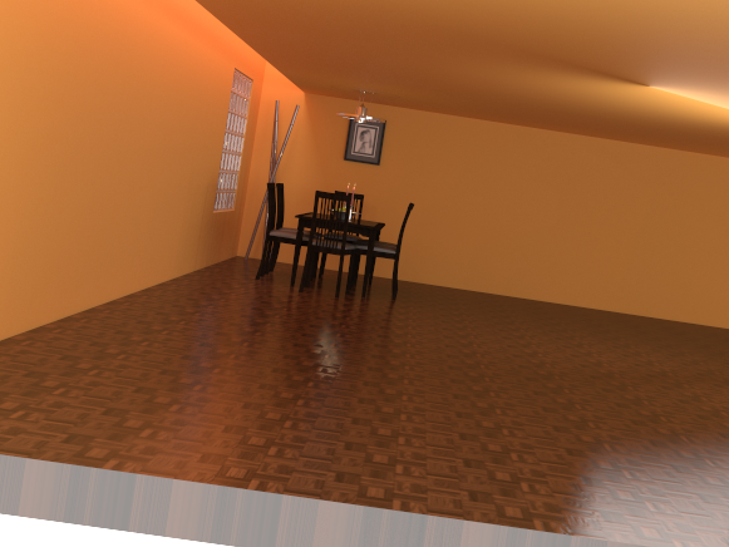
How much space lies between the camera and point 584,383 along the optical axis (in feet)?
20.1

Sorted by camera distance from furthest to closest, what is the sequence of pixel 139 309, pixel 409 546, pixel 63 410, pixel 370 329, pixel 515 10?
pixel 370 329 > pixel 139 309 > pixel 515 10 > pixel 63 410 > pixel 409 546

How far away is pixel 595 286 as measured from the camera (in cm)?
1112

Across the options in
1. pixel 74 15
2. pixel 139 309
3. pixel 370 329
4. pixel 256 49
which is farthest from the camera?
pixel 256 49

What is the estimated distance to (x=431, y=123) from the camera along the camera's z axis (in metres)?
11.1

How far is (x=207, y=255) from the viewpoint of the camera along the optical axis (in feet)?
31.7

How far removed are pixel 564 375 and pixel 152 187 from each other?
2.92 metres

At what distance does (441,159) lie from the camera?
36.4 feet

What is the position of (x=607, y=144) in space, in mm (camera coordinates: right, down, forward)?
(2450, -1292, 11009)

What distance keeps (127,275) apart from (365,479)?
3838 millimetres

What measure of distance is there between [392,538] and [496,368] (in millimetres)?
3056

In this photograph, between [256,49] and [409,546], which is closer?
[409,546]

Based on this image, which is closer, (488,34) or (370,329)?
(488,34)

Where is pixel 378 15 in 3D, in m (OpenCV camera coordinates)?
(0.06, -1.23, 5.25)

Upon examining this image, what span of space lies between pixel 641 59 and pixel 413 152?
5885 millimetres

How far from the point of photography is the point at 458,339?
7.25 m

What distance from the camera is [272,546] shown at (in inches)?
129

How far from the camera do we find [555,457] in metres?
4.21

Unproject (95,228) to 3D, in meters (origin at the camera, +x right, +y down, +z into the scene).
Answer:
(-1.45, -0.25, 6.18)

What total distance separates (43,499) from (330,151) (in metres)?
8.09

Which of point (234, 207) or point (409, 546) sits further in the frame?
point (234, 207)

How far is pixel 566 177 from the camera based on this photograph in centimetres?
1105

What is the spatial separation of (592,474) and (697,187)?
24.9 ft
